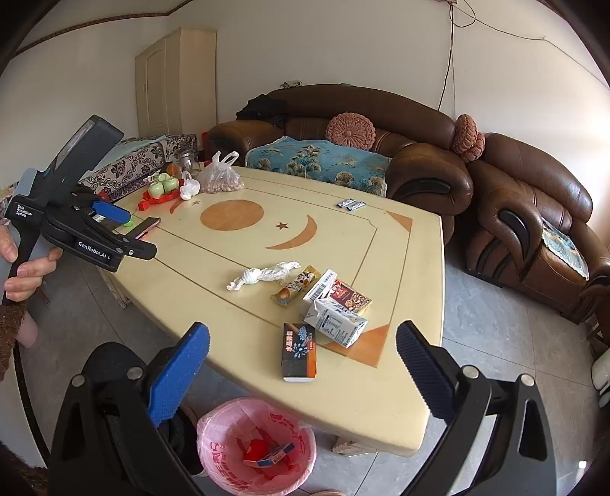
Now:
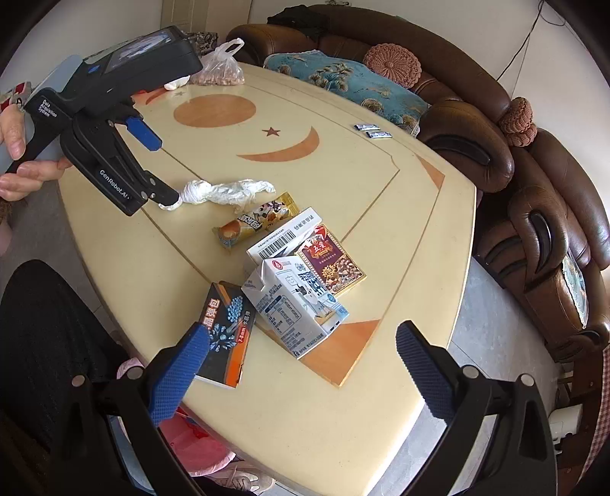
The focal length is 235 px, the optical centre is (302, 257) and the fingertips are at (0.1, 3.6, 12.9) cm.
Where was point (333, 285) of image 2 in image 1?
[353, 310]
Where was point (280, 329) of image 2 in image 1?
[333, 333]
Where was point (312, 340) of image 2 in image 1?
[352, 332]
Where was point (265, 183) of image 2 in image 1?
[294, 262]
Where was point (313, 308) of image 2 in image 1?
[347, 317]
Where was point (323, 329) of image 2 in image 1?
[356, 324]
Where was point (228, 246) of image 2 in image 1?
[285, 304]
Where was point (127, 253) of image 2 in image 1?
[212, 321]
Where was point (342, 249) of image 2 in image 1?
[353, 289]
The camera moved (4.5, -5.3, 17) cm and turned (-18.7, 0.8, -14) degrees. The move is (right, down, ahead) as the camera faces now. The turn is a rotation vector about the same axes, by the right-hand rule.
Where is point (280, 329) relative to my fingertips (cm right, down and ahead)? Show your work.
In image 1: (333, 333)
Lens distortion: small
Corrected for the turn = (333, 333) rotated by (18.7, -0.8, 14) degrees = (319, 259)
Parallax in y = 259 - 329 = -70 px
Pixels from centre = 259 - 257 = 2 px
Depth = (focal length · move down - pixels from centre · move ahead) / parallax = (235 · (-5.3) - 2 · 17) / (-70) = (-1245.5 - 34) / (-70) = -1279.5 / (-70) = 18.3 cm
Right of the camera ≈ -1.7 cm
Down from the camera ≈ 5.8 cm
Offset = (right, down, depth) - fingertips = (-1.7, 5.8, 18.3) - (0.1, 3.6, 12.9) = (-1.8, 2.2, 5.4) cm
Between the fingers? no
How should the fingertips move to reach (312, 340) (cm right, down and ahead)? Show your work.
In image 1: (352, 332)
Lens distortion: small
Corrected for the turn = (352, 332) rotated by (18.7, -0.8, 14) degrees = (337, 262)
Parallax in y = 262 - 340 = -78 px
Pixels from centre = 262 - 257 = 5 px
Depth = (focal length · move down - pixels from centre · move ahead) / parallax = (235 · (-5.3) - 5 · 17) / (-78) = (-1245.5 - 85) / (-78) = -1330.5 / (-78) = 17.1 cm
Right of the camera ≈ 0.8 cm
Down from the camera ≈ 6.3 cm
Offset = (right, down, depth) - fingertips = (0.8, 6.3, 17.1) - (0.1, 3.6, 12.9) = (0.7, 2.7, 4.2) cm
Between the fingers? no
